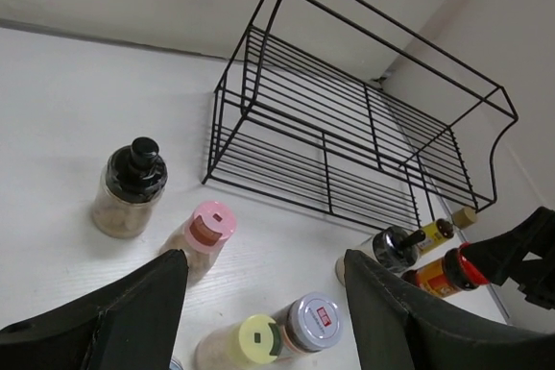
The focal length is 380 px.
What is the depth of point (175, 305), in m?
0.132
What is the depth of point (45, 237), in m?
0.400
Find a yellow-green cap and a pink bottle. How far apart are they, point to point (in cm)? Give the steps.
Yellow-green cap: at (253, 340), depth ≈ 34.9 cm
Pink bottle: at (205, 234), depth ≈ 38.1 cm
Offset across the image ≈ 11.1 cm
Depth offset = 38.1 − 34.9 = 3.2 cm
Total distance = √(offset across the image² + depth offset²) = √(11.1² + 3.2²) = 11.6 cm
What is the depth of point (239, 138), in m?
0.620
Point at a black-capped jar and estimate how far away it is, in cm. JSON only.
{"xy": [134, 176], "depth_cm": 36.6}
